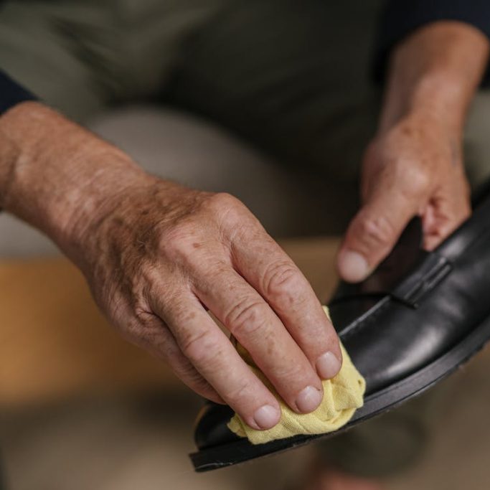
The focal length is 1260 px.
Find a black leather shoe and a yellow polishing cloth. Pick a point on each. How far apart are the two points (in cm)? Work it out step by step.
Black leather shoe: at (453, 295), depth ≈ 71.8 cm
Yellow polishing cloth: at (319, 418), depth ≈ 63.0 cm
Gap in the image plane ≈ 9.3 cm
Depth gap = 71.8 − 63.0 = 8.8 cm
Straight-line distance = √(gap in the image plane² + depth gap²) = √(9.3² + 8.8²) = 12.8 cm
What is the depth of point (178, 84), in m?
0.958
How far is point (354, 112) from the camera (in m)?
0.903
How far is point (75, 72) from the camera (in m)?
0.894
